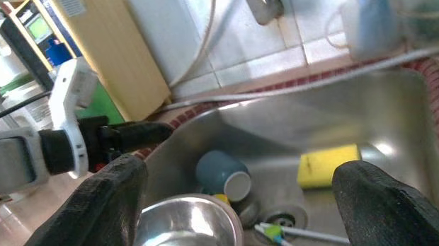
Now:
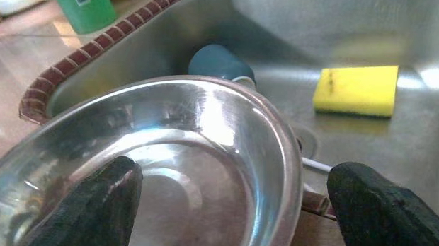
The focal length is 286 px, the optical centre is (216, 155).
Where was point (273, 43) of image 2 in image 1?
[259, 142]
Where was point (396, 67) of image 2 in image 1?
[355, 145]
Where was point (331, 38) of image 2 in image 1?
[301, 132]
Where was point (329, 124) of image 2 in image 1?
[315, 198]
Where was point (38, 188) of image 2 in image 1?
out of view
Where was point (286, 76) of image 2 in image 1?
[275, 165]
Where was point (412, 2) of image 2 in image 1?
[346, 101]
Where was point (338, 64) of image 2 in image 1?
[313, 149]
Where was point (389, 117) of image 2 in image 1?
hidden
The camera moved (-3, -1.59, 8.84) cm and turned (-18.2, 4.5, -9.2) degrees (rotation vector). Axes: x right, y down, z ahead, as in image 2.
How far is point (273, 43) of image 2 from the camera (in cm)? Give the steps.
Match in image 1: (259, 142)
Lens distortion: small
Without the rotation = (259, 142) rotated by (18.2, -4.5, 9.2) degrees = (247, 53)
Shift in x = 247 - 273 = -26 px
Pixels from centre = 247 - 216 = 31 px
Depth = (focal length * move right - pixels from centre * move ahead) / shift = (286 * (-3) - 31 * 8.84) / (-26) = (-858 - 274.04) / (-26) = -1132.04 / (-26) = 43.5 cm
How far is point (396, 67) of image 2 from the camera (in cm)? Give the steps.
Match in image 1: (355, 145)
Lens distortion: small
Without the rotation = (355, 145) rotated by (18.2, -4.5, 9.2) degrees = (341, 74)
Shift in x = 341 - 396 = -55 px
Pixels from centre = 341 - 216 = 125 px
Depth = (focal length * move right - pixels from centre * move ahead) / shift = (286 * (-3) - 125 * 8.84) / (-55) = (-858 - 1105) / (-55) = -1963 / (-55) = 35.7 cm
